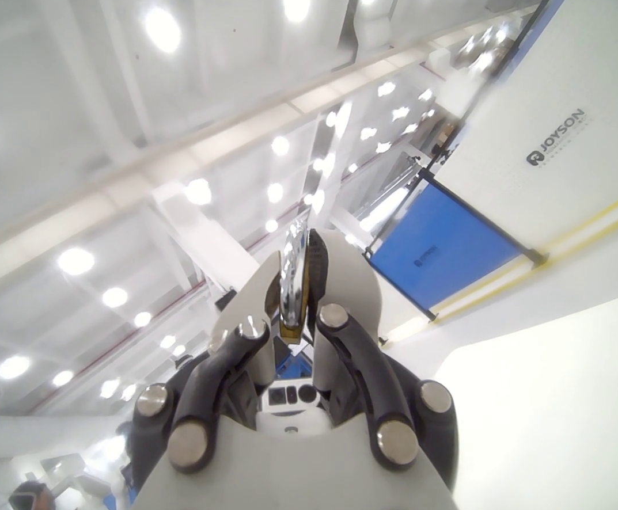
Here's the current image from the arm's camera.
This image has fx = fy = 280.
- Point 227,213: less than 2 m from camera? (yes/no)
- no
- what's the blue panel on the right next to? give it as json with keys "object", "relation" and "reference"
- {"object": "blue panel", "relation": "next to", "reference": "white panel with joyson lettering"}
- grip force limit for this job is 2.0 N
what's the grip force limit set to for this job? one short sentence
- the grip force limit is 2.0 N.
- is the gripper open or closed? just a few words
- closed around something
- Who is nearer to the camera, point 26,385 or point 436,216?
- point 436,216
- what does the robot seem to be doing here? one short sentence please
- it seems to be holding up a shiny, silvery item to move or handle it.
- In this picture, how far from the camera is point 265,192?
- about 4.85 m
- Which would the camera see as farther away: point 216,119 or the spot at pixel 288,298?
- point 216,119
